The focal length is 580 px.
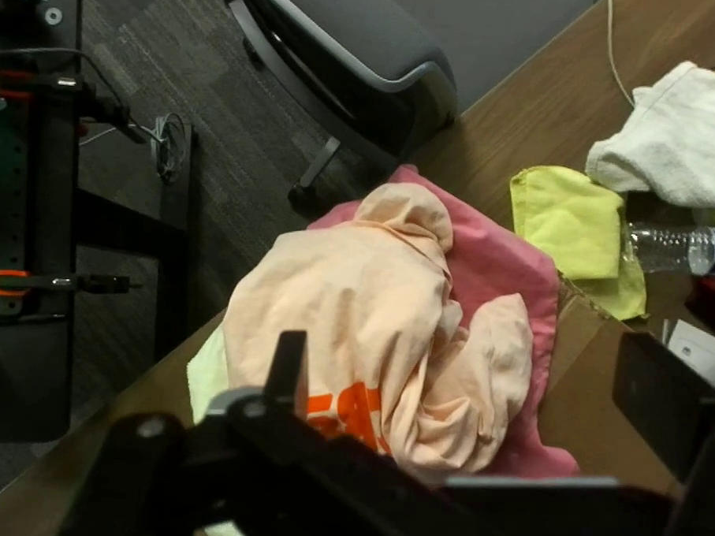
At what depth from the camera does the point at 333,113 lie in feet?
3.25

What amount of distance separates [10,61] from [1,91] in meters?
0.04

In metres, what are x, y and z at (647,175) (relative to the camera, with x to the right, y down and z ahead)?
(0.368, -0.118, 0.736)

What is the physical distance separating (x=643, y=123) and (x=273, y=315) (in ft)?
1.92

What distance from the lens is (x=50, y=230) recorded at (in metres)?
0.66

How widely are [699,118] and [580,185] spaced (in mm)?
180

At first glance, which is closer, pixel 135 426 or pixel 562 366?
pixel 135 426

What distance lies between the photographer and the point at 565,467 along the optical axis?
501 millimetres

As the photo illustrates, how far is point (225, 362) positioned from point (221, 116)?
1126mm

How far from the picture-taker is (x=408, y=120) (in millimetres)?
833

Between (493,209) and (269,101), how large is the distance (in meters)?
0.89

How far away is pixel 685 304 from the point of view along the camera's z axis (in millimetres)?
797

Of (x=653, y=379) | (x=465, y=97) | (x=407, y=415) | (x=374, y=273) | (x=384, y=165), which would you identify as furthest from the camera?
(x=384, y=165)

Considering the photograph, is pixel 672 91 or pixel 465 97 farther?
pixel 465 97

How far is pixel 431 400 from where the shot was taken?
1.537 feet

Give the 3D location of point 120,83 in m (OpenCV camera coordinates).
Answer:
(-0.610, -0.475, 1.489)

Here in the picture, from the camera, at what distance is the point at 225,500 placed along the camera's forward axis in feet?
0.38

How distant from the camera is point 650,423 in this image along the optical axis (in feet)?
0.47

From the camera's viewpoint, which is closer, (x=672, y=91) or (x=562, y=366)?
(x=562, y=366)

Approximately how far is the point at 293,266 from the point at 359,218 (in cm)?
7.1

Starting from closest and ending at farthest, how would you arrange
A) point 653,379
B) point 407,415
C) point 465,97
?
point 653,379
point 407,415
point 465,97

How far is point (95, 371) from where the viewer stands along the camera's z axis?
1450mm

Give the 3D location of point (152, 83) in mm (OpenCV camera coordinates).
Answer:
(-528, -475, 1493)
